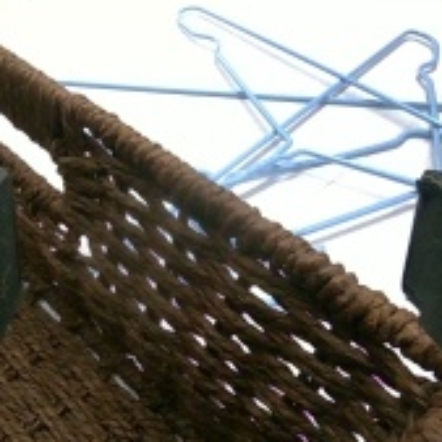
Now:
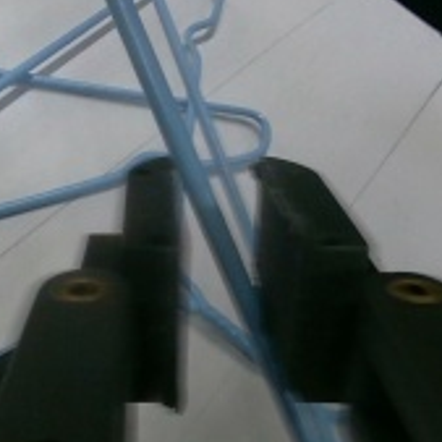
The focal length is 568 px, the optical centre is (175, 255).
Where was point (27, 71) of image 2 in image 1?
[325, 96]
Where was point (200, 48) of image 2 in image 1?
[431, 76]
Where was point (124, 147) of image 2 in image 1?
[391, 129]
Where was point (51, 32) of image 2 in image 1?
[330, 77]
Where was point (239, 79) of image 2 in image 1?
out of view
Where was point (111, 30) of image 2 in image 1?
[367, 72]
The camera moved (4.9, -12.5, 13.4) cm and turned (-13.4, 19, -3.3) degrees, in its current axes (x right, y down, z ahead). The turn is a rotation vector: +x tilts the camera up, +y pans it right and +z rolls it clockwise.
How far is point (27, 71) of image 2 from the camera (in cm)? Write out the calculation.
Match in image 1: (325, 96)
Lens distortion: small
With the camera's turn undone = (325, 96) rotated by (13.4, -19, 3.3) degrees = (151, -48)
Shift in x = 151 − 27 = 124 px
Pixels from centre = 151 − 175 = -24 px
Depth = (focal length × move right − pixels from centre × move ahead) ÷ shift = (568 × 4.9 − (-24) × 13.4) ÷ 124 = (2783.2 − (-321.6)) ÷ 124 = 3104.8 ÷ 124 = 25.0 cm
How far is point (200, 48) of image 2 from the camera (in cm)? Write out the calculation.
Match in image 1: (431, 76)
Lens distortion: small
With the camera's turn undone = (431, 76) rotated by (13.4, -19, 3.3) degrees = (254, -49)
Shift in y = -49 − 48 = -97 px
Pixels from centre = -49 − 255 = -304 px
Depth = (focal length × move down − pixels from centre × move ahead) ÷ shift = (568 × (-12.5) − (-304) × 13.4) ÷ (-97) = (-7100 − (-4073.6)) ÷ (-97) = -3026.4 ÷ (-97) = 31.2 cm
